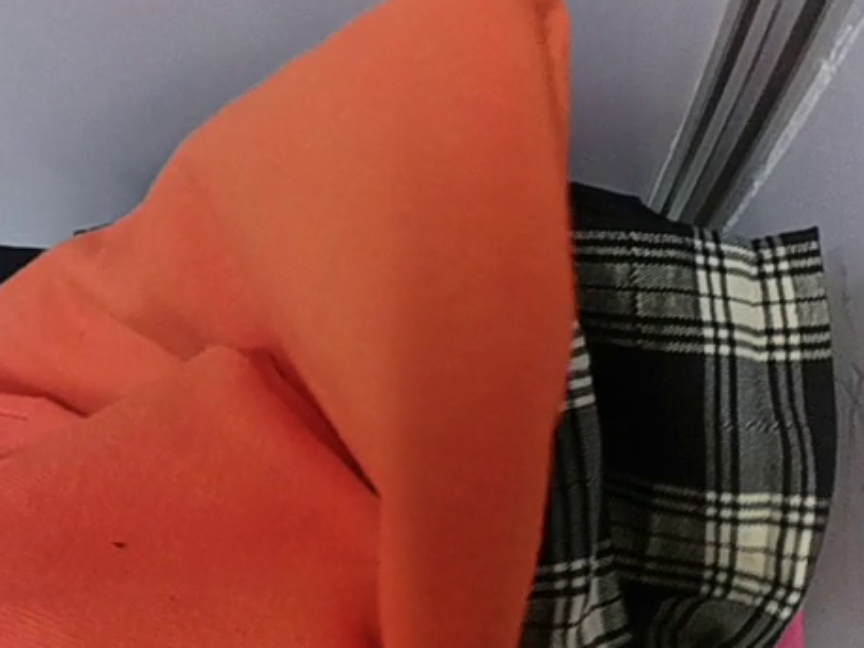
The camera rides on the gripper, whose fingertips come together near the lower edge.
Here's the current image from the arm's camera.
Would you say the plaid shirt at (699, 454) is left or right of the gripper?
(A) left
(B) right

(B) right

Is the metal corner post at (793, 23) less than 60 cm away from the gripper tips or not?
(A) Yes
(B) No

(A) Yes

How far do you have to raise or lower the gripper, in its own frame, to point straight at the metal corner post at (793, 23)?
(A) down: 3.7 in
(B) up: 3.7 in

(B) up: 3.7 in

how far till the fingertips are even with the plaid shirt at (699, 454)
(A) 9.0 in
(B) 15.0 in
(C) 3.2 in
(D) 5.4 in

(C) 3.2 in

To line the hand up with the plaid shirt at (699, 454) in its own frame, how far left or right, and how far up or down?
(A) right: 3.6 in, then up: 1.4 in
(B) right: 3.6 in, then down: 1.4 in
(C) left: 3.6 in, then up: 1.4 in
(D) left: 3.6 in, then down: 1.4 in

(B) right: 3.6 in, then down: 1.4 in

